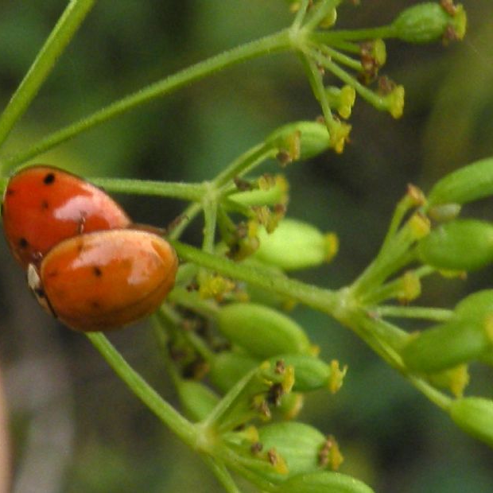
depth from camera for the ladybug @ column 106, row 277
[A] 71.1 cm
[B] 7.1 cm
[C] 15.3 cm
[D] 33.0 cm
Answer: B
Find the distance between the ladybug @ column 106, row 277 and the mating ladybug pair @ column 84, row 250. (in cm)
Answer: 0.2 cm
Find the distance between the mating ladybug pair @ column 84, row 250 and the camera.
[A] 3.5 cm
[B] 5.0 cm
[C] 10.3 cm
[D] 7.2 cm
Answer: D
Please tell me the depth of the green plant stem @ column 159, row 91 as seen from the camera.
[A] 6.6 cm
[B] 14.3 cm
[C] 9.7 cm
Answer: A
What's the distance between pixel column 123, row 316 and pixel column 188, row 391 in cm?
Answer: 0.5 cm
